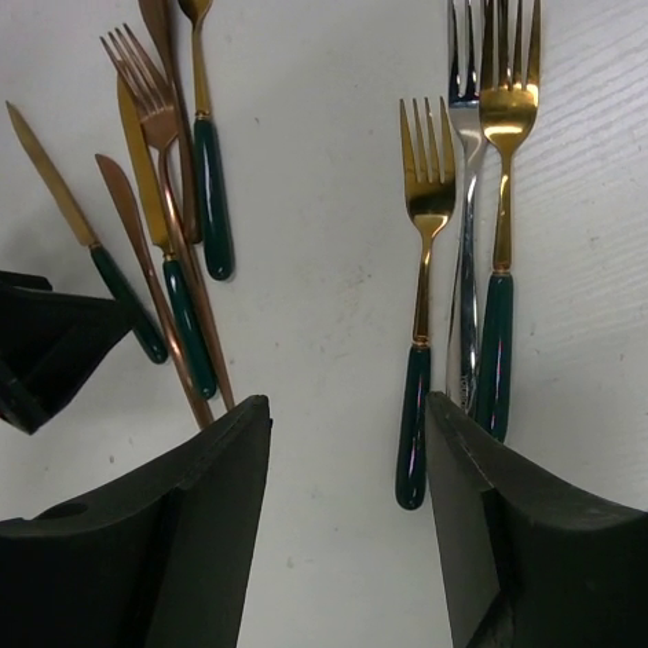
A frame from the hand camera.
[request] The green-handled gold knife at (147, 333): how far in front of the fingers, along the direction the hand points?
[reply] 12.7 centimetres
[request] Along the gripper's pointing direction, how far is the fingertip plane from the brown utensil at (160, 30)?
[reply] 22.6 centimetres
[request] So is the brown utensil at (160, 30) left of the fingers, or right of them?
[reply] left
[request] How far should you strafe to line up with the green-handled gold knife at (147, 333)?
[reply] left by 12.3 centimetres
